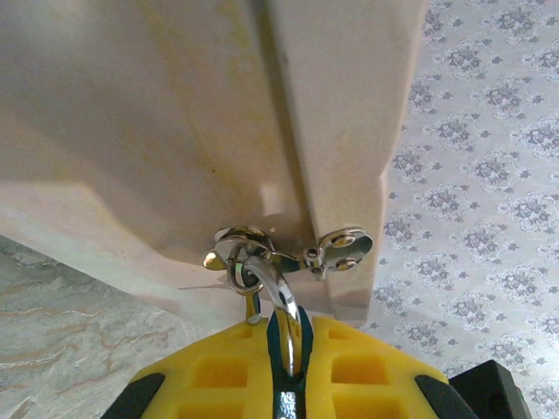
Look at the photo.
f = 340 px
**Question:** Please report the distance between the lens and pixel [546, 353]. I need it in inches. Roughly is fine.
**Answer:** 20 inches.

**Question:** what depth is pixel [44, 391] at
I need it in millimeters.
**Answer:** 150 millimeters or so.

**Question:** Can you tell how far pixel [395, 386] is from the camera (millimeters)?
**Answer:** Close to 61 millimeters.

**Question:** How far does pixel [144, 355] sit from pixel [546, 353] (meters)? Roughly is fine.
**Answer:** approx 0.58 meters

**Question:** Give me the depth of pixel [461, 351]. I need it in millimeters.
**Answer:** It's roughly 547 millimeters from the lens.

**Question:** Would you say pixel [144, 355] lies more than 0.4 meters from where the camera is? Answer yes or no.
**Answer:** No

